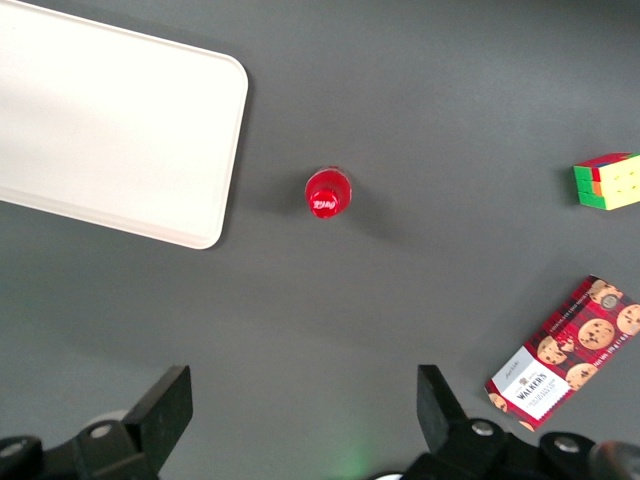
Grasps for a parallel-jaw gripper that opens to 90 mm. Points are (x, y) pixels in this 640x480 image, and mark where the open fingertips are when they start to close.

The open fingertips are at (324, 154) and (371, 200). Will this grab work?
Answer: No

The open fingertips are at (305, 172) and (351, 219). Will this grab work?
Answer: Yes

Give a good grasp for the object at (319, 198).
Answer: [[297, 187], [352, 197]]

